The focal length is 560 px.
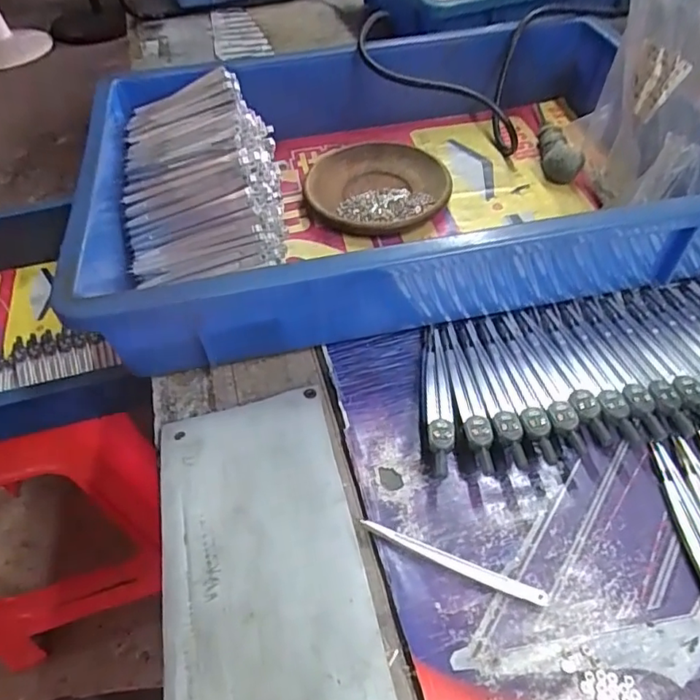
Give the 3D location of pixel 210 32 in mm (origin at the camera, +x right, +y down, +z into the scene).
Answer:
(-173, -395, 701)

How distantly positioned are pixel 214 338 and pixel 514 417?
17.6cm

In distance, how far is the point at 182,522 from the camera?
0.930 ft

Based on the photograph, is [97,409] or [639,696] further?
[97,409]

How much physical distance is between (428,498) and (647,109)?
0.303m

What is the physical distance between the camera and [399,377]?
34.4cm

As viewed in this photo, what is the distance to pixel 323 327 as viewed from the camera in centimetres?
34.4

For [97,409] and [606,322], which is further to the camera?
[97,409]

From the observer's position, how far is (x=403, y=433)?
0.320 m

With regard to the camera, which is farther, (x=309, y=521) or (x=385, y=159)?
(x=385, y=159)

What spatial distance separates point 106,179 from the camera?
385mm

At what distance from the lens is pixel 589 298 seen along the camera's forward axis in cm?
37.1

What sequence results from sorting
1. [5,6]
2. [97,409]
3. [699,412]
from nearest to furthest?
[699,412] < [97,409] < [5,6]

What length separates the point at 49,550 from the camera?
924 millimetres

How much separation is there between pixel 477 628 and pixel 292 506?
0.342ft

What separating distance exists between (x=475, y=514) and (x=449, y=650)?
66 millimetres

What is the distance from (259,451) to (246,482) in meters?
0.020

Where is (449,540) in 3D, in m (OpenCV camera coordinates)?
(0.050, 0.095, 0.277)

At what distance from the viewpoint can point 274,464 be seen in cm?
30.3

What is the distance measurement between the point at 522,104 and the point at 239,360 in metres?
0.384

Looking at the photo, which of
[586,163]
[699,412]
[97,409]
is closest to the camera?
[699,412]

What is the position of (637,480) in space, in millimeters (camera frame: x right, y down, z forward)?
(152, 69, 294)

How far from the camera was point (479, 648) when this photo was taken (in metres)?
0.246
